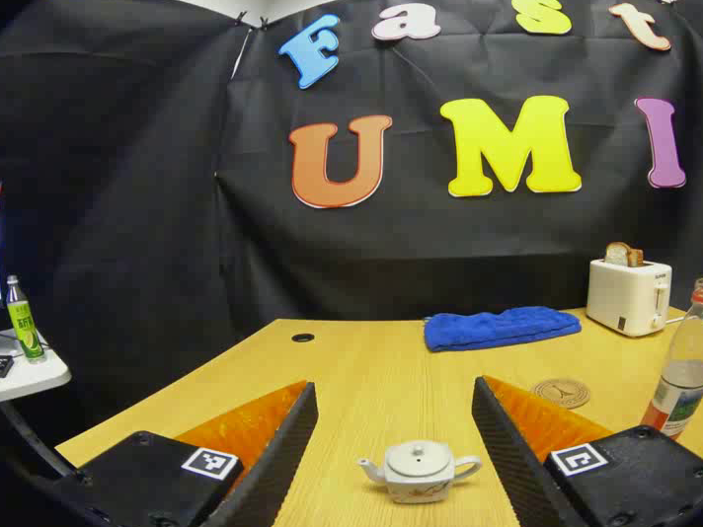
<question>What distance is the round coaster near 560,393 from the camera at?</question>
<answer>12.8 inches</answer>
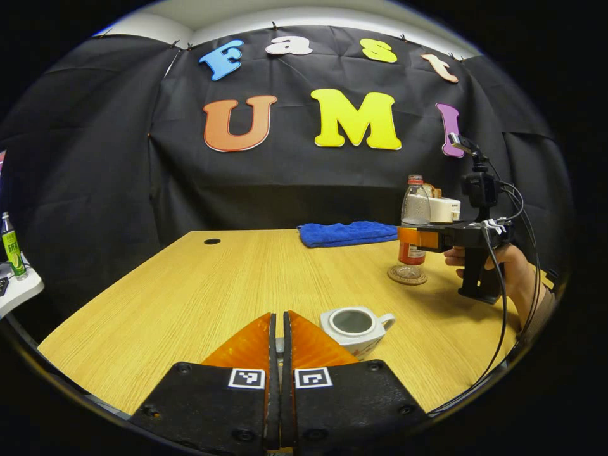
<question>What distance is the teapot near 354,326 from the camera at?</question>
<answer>7.3 inches</answer>
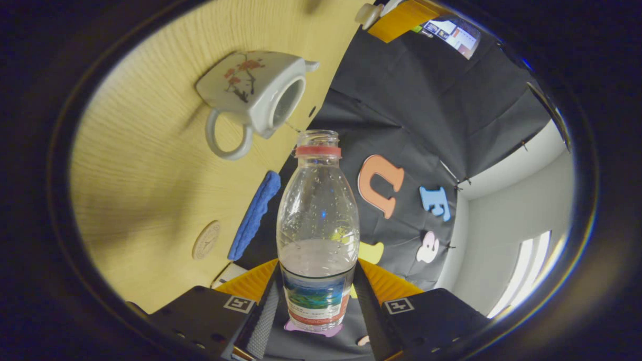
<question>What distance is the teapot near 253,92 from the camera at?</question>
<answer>3.1 inches</answer>
